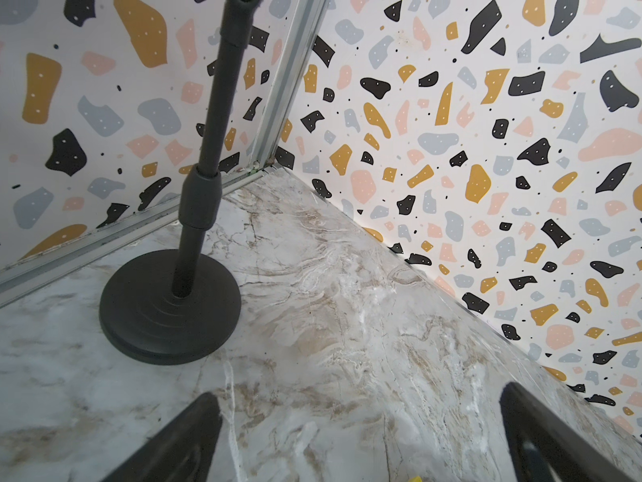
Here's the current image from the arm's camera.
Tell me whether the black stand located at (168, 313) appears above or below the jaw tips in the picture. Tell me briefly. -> The black stand located at (168, 313) appears above the jaw tips in the picture.
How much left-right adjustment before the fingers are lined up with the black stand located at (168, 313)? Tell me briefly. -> From here, 6.3 inches to the left.
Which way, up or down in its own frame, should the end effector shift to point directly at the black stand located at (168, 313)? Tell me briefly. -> Shift down.
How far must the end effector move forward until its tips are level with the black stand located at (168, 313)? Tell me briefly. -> 5.1 inches along the approach axis.
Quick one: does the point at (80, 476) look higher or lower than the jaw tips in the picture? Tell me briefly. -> The point at (80, 476) is lower in the picture.
